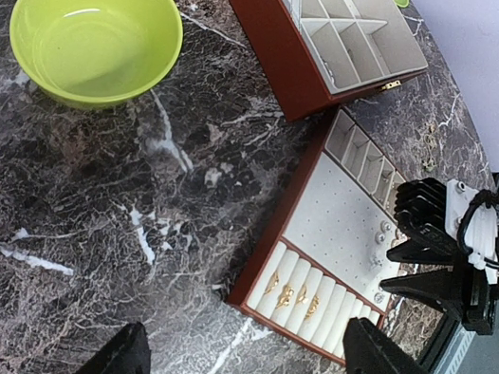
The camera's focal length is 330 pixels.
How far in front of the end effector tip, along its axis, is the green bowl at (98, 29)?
0.173m
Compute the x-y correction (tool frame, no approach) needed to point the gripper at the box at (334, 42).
right: 0.095m; up: 0.078m
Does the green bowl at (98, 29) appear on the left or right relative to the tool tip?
left
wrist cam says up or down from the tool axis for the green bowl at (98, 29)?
up
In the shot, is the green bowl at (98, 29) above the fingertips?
yes
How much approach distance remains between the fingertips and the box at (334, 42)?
0.281m
